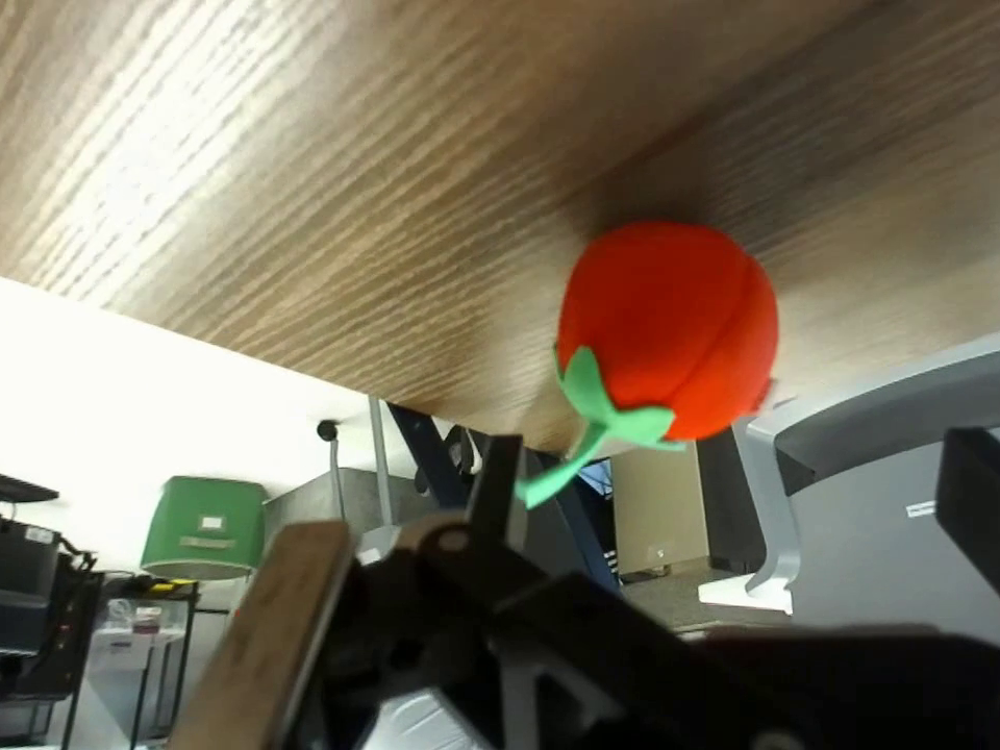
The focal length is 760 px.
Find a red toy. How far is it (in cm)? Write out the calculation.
Location: (669, 314)
Endpoints: (556, 352), (760, 400)
Size in the image = √((760 − 556)² + (400 − 352)²) = 210 px
Physical size ≈ 4.7 cm
Depth = focal length × physical size / size in the image = 760 × 4.7 / 210 = 17.0 cm
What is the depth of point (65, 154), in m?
0.15
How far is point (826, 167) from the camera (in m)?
0.16
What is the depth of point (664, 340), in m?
0.16
